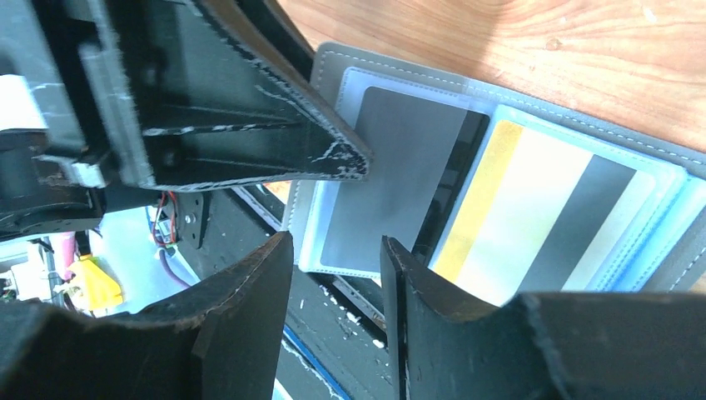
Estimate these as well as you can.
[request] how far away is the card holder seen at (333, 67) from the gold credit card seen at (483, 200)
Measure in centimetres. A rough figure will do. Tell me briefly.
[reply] Best guess: 8 cm.
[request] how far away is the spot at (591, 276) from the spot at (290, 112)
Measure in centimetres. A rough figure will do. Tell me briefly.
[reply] Best guess: 12 cm.
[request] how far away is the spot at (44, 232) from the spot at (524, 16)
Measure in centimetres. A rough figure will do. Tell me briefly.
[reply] Best guess: 38 cm.
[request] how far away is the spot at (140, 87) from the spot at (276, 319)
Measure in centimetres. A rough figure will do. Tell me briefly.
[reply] Best guess: 8 cm.
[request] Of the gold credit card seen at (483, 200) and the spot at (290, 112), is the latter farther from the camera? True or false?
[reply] false
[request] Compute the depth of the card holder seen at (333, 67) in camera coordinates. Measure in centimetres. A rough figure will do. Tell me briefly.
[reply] 13 cm.
